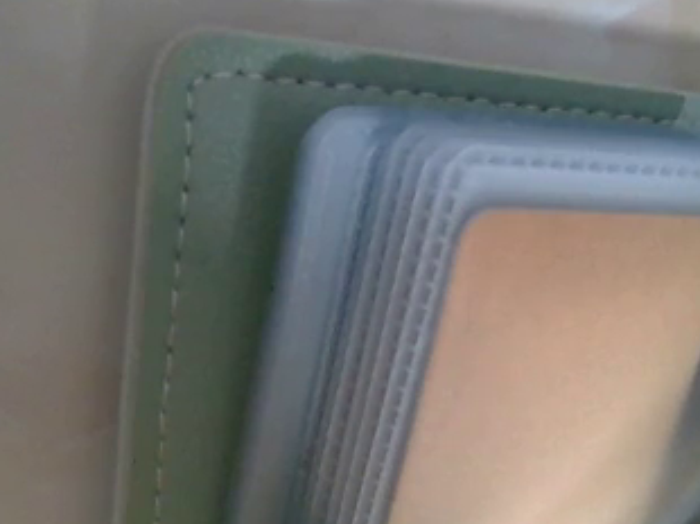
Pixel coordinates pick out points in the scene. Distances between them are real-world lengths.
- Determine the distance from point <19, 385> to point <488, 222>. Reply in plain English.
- Straight line: 1.8 in.
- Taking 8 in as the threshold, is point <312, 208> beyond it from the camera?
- no
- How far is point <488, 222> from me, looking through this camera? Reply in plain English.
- Its depth is about 3.1 in.
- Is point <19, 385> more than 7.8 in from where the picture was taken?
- no
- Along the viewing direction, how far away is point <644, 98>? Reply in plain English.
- 3.9 in, roughly.
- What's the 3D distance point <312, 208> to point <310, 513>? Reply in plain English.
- The distance is about 1.2 in.
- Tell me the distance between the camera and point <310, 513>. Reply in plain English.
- About 3.5 in.
